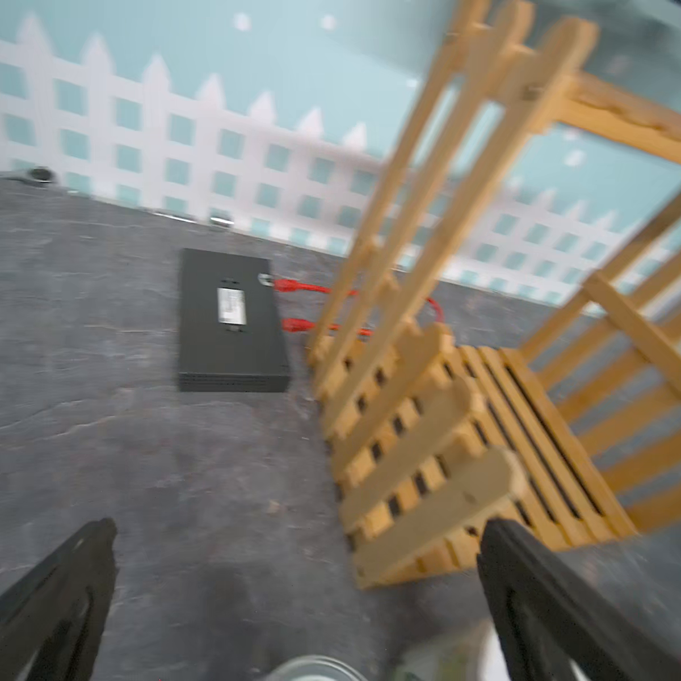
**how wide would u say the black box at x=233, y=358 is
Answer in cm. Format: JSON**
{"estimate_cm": 9.6}

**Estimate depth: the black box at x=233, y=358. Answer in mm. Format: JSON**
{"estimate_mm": 336}

